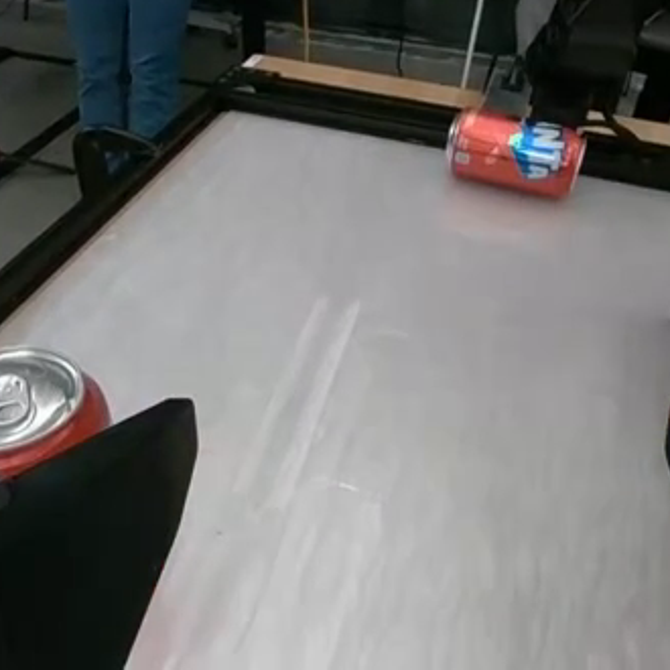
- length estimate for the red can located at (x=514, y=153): 11.9 centimeters
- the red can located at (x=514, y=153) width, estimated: 6.0 centimeters
